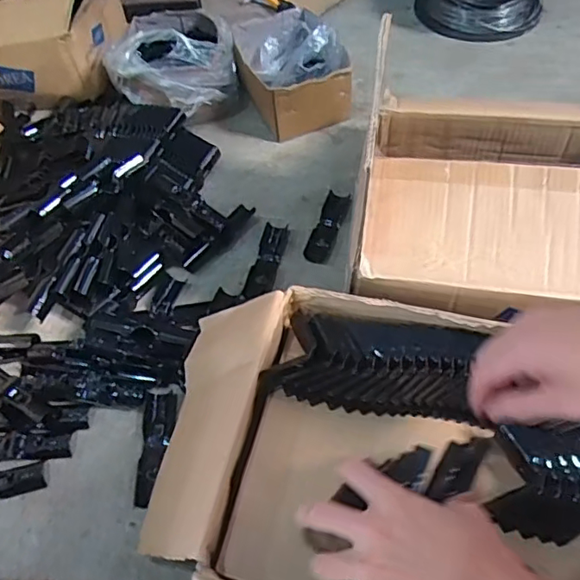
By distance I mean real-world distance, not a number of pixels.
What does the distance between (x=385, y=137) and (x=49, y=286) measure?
47.9 centimetres

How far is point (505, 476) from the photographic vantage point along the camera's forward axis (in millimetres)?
503

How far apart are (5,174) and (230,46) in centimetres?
40.9

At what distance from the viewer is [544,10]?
3.544 feet

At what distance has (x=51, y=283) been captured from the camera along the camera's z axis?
70.0 cm

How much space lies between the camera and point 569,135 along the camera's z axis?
706mm

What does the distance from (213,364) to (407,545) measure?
10.89 inches

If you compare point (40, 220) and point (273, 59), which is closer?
point (40, 220)

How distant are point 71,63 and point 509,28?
78.5cm

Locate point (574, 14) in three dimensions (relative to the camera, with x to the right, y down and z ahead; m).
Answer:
(0.540, -0.523, 1.060)

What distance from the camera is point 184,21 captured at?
1.00 m

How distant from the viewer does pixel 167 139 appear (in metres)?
0.85

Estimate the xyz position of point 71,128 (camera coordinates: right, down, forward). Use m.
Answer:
(-0.348, -0.257, 0.887)

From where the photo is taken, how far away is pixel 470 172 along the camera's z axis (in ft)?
1.92

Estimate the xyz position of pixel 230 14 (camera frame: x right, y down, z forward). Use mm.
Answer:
(-125, -577, 1168)

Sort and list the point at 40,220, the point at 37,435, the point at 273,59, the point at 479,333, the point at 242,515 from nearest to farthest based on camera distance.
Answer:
the point at 242,515 → the point at 479,333 → the point at 37,435 → the point at 40,220 → the point at 273,59

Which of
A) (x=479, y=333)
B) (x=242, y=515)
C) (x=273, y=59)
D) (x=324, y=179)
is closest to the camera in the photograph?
(x=242, y=515)

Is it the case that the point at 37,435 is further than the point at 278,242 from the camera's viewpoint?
No

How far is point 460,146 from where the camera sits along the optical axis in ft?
2.46

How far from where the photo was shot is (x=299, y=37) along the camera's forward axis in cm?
96.2

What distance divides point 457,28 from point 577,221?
2.185 ft

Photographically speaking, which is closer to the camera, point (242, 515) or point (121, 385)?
point (242, 515)

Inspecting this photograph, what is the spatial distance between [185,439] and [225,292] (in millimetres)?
238
